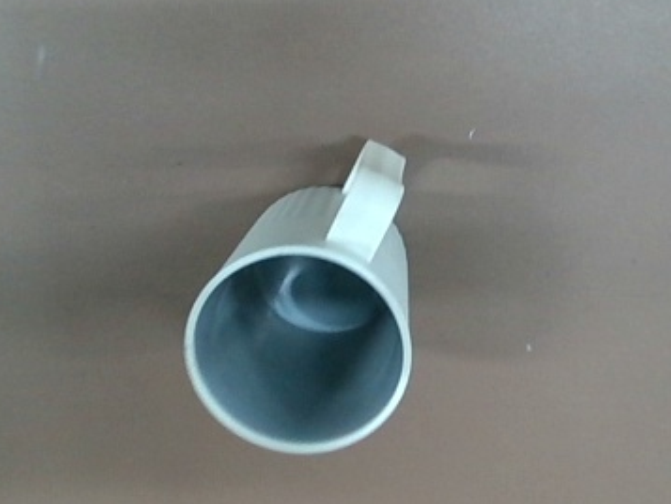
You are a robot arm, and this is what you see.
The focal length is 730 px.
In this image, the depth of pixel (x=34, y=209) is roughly fourteen inches.
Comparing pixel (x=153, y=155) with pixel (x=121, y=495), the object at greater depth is pixel (x=121, y=495).
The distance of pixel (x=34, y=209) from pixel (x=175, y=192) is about three inches.
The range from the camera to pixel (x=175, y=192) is fourteen inches.
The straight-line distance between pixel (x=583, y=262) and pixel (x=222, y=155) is seven inches.
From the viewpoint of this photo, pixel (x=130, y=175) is fourteen inches away.
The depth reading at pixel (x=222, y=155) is fourteen inches.
